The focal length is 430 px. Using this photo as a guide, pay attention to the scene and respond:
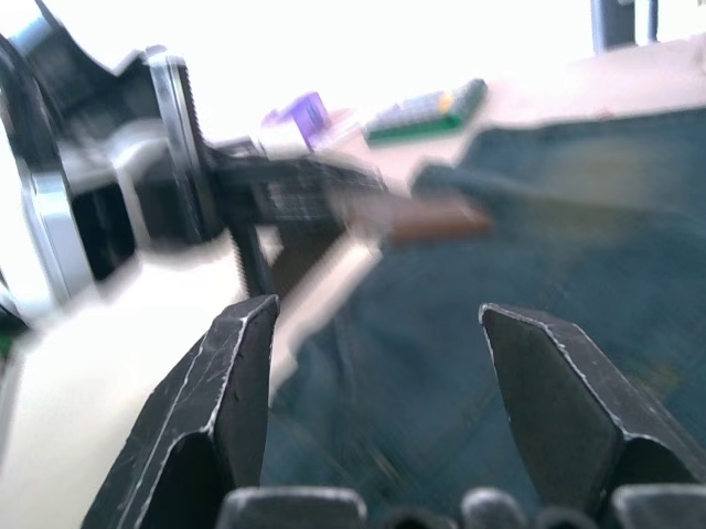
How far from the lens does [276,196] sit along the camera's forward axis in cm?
17.5

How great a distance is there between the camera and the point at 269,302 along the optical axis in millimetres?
98

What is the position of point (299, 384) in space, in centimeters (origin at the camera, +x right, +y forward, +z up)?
(-3.6, 29.4, -8.3)

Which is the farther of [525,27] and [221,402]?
[525,27]

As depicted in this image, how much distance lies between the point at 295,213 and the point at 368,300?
18.0 cm

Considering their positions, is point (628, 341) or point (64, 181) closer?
point (64, 181)

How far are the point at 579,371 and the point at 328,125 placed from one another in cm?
73.1

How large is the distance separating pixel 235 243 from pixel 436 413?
14.6 cm

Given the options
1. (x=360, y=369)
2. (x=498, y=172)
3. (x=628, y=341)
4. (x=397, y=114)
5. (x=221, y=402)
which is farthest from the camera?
(x=397, y=114)

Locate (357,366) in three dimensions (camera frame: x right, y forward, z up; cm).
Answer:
(0.3, 28.6, -6.9)

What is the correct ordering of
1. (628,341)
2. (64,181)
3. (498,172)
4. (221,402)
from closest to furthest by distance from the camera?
1. (221,402)
2. (64,181)
3. (628,341)
4. (498,172)

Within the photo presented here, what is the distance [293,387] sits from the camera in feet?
0.968

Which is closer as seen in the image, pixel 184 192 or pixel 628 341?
pixel 184 192

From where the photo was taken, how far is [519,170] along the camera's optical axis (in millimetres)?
402

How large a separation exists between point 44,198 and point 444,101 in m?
0.501

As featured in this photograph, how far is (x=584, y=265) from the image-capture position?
0.279 m

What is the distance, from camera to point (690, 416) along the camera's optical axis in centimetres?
18.6

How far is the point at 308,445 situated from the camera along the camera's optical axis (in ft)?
0.832

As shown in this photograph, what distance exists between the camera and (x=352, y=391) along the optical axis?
268 mm

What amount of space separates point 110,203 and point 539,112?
454 millimetres

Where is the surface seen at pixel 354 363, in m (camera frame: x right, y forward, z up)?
(0.001, 0.290, -0.067)

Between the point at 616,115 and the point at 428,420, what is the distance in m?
0.345

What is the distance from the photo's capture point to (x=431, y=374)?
10.53 inches
